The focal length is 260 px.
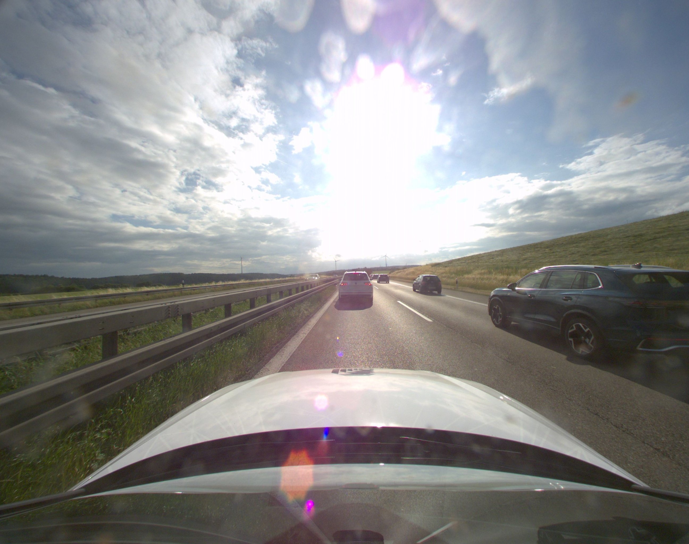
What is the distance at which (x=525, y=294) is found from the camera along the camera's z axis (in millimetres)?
5917

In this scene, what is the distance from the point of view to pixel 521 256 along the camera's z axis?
5808cm

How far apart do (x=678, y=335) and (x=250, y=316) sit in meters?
6.82

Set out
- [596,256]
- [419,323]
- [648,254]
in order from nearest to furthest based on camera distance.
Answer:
[419,323], [648,254], [596,256]

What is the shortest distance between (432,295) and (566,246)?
59.7 m

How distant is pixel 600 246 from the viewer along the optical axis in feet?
139

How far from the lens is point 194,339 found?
363cm

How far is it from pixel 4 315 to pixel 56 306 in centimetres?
232

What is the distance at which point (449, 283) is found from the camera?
111 feet

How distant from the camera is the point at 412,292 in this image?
20478 millimetres

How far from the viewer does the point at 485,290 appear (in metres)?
21.7

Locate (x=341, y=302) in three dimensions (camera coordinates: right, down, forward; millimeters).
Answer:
(-376, 1638, 13327)

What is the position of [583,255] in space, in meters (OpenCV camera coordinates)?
(36.00, -2.34, 39.68)

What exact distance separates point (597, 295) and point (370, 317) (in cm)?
578

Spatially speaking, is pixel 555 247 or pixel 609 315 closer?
pixel 609 315

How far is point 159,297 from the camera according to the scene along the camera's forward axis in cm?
2117

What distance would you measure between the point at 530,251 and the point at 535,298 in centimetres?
7474

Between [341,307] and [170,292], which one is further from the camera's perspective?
[170,292]

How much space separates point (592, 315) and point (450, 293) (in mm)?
15829

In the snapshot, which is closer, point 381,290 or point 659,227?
point 381,290

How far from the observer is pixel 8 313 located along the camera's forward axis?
1208 centimetres

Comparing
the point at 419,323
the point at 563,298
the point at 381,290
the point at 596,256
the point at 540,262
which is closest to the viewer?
the point at 563,298

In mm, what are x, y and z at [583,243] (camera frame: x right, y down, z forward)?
(50276, -5703, 55415)
